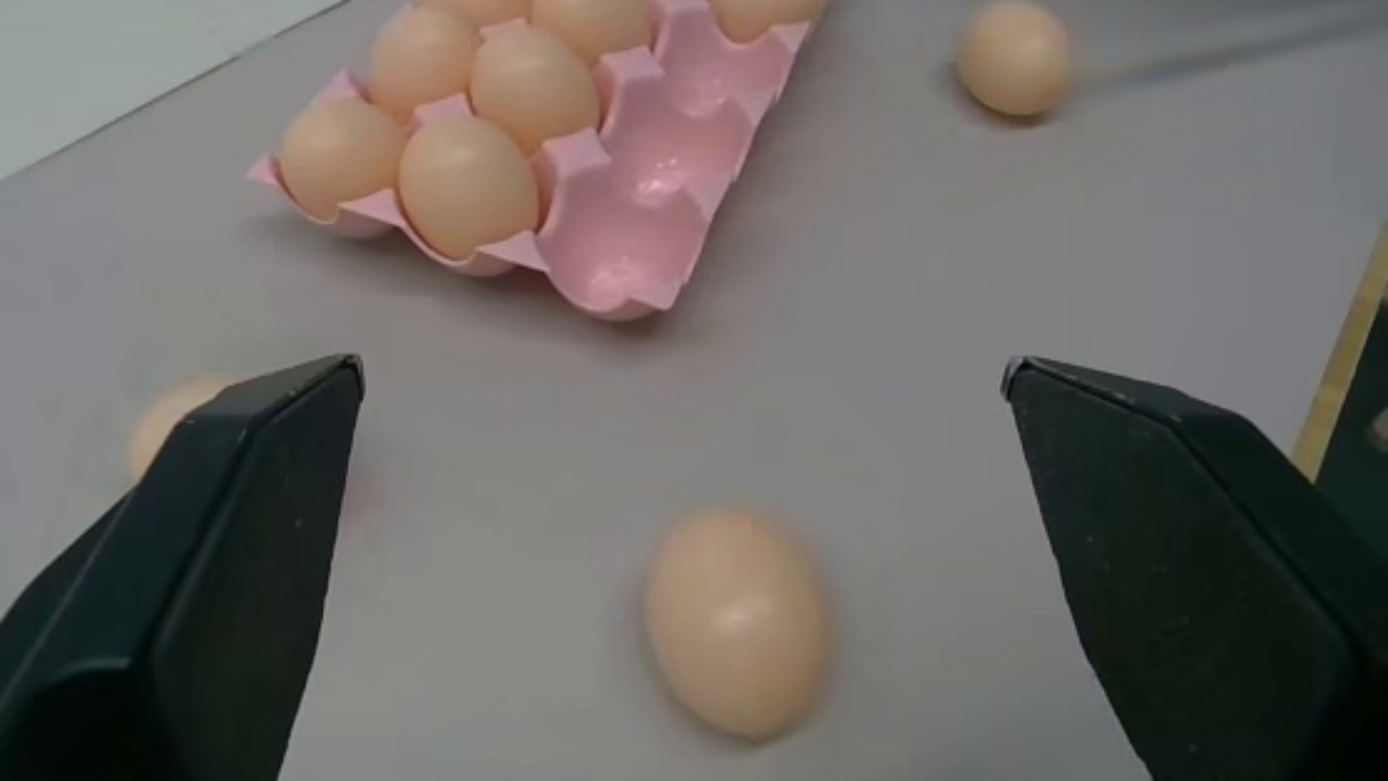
Any idea how wide the egg at x=737, y=608 is?

About 3.8 cm

